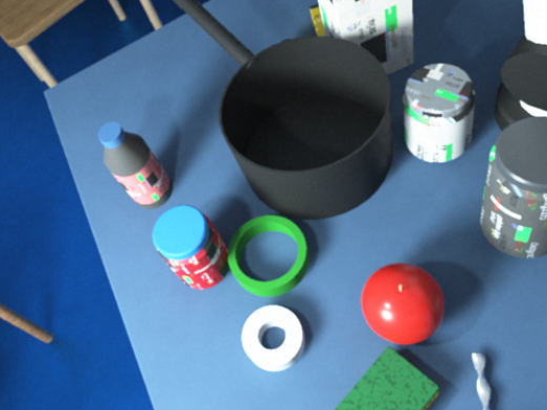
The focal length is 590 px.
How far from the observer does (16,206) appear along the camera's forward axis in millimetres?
1858

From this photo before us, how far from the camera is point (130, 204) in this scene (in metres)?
0.81

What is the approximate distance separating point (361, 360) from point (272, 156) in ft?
0.94

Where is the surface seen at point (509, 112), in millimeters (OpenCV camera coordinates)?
(275, -109, 715)

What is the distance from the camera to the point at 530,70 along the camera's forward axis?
2.068 ft

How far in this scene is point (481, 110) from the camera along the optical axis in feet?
2.51

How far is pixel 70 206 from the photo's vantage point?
1811 mm

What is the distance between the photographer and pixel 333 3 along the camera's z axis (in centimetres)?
69.2

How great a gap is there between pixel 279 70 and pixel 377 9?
0.14 metres

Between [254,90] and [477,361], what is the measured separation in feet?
1.34

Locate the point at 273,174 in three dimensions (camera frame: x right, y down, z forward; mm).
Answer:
(0, -34, 652)

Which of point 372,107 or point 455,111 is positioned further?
point 372,107

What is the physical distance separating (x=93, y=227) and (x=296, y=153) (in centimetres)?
29.6

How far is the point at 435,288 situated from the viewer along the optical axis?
1.995 ft

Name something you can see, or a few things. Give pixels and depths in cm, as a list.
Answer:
- bottle (135,166): 71.3 cm
- jar (191,247): 64.0 cm

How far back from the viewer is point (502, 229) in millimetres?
630
